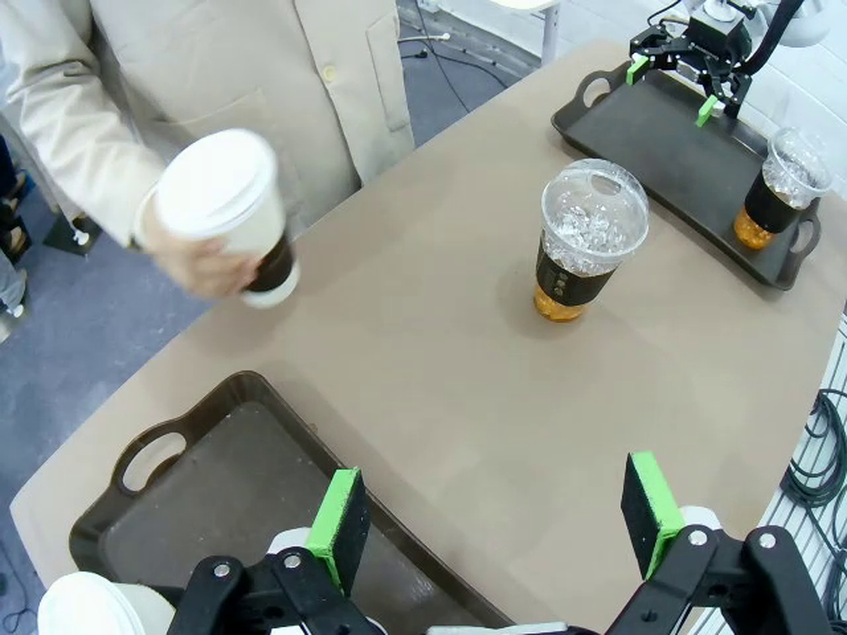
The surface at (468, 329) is 0.0 centimetres above the table.
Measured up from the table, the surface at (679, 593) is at 34.8 centimetres.
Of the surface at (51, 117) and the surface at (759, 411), the surface at (51, 117) is higher.
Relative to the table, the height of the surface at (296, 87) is 13.8 centimetres.
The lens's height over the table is 43.5 centimetres.
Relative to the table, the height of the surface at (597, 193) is 16.0 centimetres.
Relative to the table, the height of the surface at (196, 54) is 22.2 centimetres.
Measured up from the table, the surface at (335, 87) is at 11.9 centimetres.
